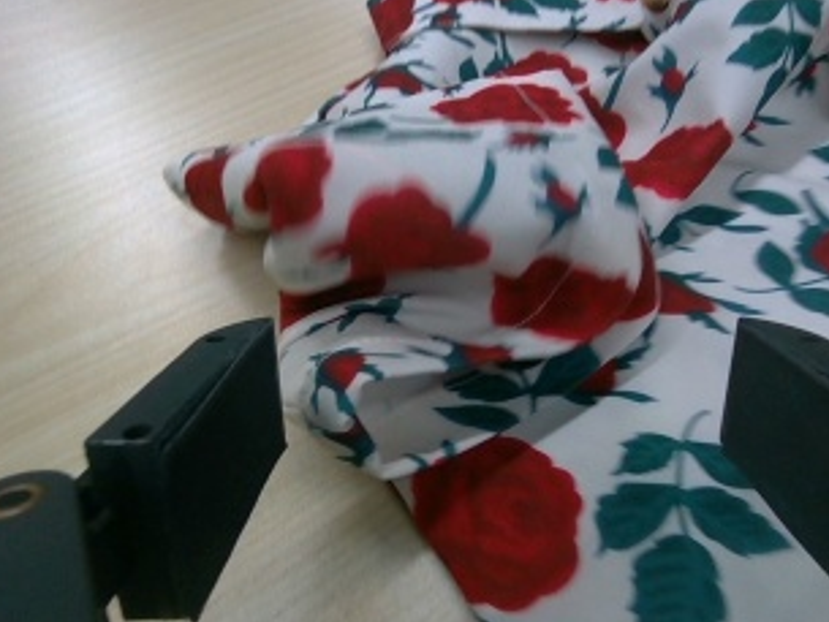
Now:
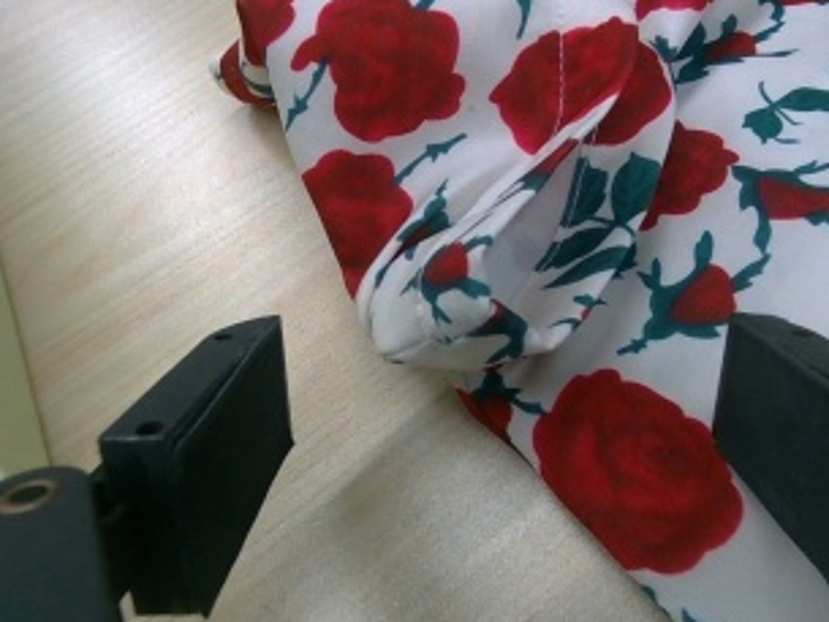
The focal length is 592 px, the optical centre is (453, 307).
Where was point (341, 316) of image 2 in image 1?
hidden
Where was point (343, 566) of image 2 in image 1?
out of view
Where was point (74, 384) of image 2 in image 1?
out of view
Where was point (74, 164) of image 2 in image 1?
out of view
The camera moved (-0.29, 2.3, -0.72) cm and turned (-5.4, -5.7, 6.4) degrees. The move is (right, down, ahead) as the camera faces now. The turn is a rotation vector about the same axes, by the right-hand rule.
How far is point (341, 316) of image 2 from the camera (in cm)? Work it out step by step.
Match in image 1: hidden, so can't triangulate
Depth by eye ≈ 13.8 cm
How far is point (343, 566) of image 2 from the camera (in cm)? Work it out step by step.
Match in image 1: out of view, so can't triangulate
Depth by eye ≈ 10.6 cm
